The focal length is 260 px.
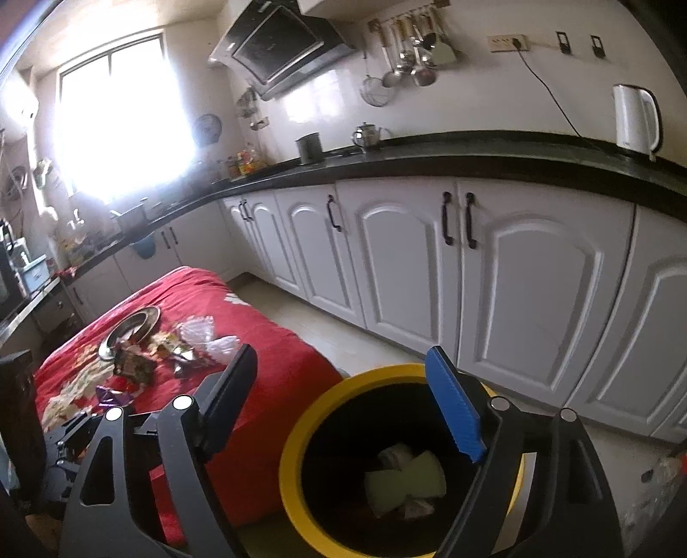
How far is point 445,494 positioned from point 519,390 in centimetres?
48.8

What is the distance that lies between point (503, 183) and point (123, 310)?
3.492 feet

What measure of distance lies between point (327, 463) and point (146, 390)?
0.30 m

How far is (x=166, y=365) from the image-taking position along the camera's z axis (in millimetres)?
354

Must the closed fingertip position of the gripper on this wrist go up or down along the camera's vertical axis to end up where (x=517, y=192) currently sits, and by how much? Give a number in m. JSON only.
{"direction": "up", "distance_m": 0.209}

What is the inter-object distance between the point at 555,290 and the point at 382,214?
484mm

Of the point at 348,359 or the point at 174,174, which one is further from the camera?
the point at 174,174

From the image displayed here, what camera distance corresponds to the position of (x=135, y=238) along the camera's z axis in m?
1.29

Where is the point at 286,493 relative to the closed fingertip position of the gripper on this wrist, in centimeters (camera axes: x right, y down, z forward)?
(-6.0, 18.9, 7.9)

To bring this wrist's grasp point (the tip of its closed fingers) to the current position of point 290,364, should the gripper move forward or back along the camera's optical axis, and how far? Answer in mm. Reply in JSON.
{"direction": "forward", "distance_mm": 198}

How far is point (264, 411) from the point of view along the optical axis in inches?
10.64

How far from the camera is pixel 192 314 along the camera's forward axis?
1.541 ft

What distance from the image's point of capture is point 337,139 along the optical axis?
137.7 centimetres

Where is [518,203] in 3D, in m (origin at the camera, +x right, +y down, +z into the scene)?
(0.343, -0.152, 0.413)

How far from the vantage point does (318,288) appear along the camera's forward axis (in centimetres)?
119.5

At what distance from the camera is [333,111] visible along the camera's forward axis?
1274mm

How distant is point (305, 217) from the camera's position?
3.229 ft

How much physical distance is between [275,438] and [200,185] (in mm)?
2210

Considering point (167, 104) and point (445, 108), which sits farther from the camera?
point (167, 104)

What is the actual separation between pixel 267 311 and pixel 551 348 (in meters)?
1.40

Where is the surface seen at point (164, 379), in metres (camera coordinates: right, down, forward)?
(-0.282, 0.155, 0.328)

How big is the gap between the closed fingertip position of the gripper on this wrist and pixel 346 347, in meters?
1.02

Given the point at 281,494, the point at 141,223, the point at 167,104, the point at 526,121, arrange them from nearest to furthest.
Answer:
the point at 281,494, the point at 526,121, the point at 141,223, the point at 167,104

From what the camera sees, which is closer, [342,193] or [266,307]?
[342,193]

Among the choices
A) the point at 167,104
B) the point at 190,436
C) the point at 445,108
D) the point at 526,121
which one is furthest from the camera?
the point at 167,104

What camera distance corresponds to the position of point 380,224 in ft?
2.38

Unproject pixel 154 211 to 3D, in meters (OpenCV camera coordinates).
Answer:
(-1.436, -0.541, 1.594)
